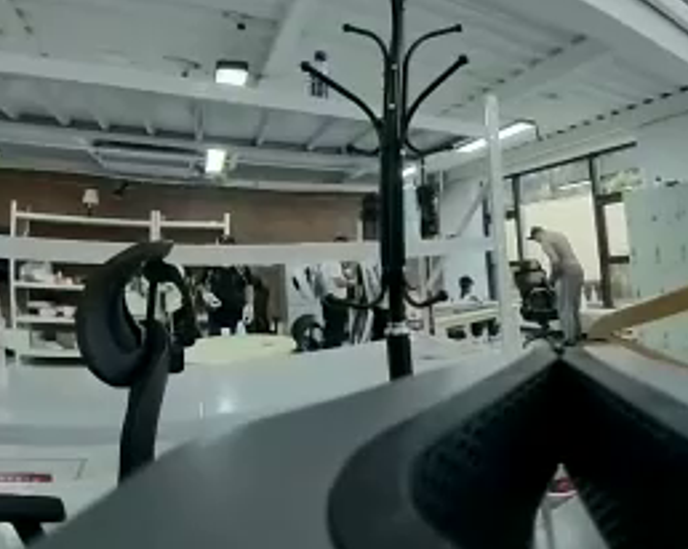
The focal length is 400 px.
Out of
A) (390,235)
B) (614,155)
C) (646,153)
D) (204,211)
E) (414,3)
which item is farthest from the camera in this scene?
(204,211)

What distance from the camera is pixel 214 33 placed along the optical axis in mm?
2654

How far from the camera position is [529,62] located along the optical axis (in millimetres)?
2633

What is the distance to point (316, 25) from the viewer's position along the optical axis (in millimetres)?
2408

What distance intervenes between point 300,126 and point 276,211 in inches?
166.11

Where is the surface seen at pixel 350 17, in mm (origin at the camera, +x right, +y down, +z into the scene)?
(-82, -1570, 2316)

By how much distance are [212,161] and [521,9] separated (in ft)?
12.657

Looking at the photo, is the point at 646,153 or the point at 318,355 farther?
the point at 646,153

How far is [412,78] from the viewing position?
3158 millimetres

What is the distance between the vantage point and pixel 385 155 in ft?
2.751

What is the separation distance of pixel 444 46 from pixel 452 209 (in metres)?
3.512

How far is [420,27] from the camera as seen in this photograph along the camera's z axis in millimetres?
2361

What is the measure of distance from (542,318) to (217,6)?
4659mm

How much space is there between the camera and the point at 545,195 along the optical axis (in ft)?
16.919

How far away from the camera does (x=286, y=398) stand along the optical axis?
131.0cm

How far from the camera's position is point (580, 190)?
464.6cm

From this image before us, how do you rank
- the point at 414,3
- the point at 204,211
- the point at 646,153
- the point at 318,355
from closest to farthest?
the point at 318,355 < the point at 414,3 < the point at 646,153 < the point at 204,211

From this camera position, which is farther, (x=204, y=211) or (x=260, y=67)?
(x=204, y=211)

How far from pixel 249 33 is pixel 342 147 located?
5.005 ft

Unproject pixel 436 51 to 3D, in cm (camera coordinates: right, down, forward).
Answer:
(56.5, -161.6, 266.2)

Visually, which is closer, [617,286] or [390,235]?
[390,235]

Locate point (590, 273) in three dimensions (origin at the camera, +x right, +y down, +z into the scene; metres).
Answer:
(3.127, 0.143, 4.725)

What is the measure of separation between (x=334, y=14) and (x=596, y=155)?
3854 millimetres
